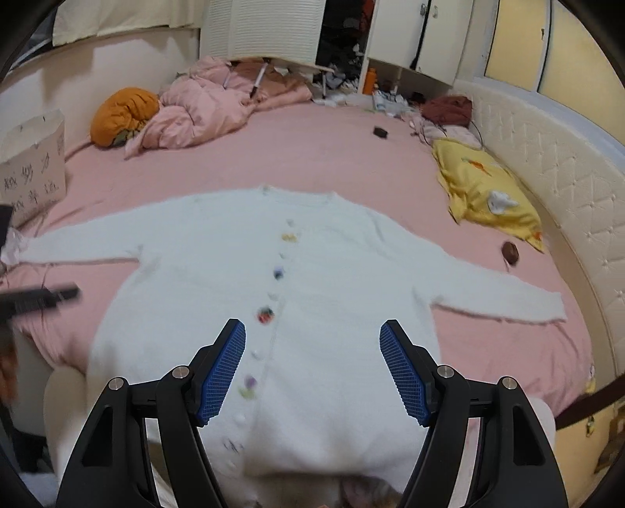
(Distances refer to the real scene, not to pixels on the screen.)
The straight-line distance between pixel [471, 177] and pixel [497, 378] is 23.2 inches.
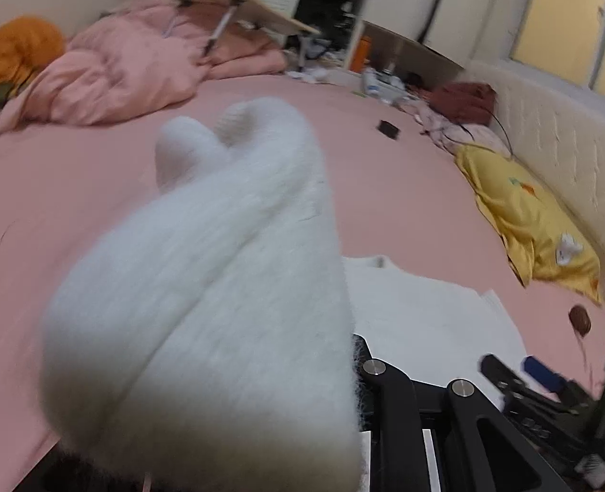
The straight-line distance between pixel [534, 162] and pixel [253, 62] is 45.7 inches.
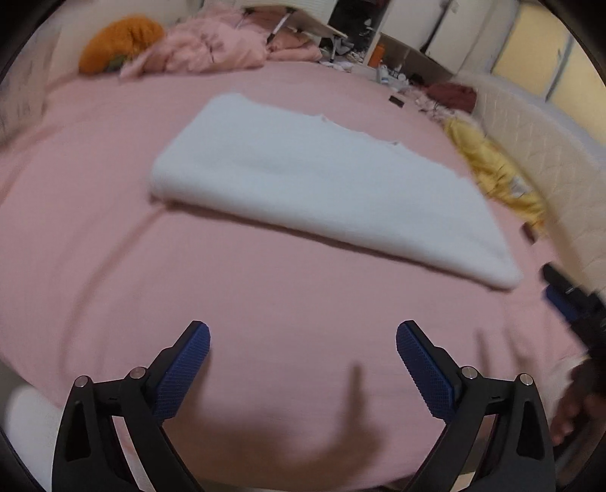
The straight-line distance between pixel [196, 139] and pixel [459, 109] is 55.5 inches.
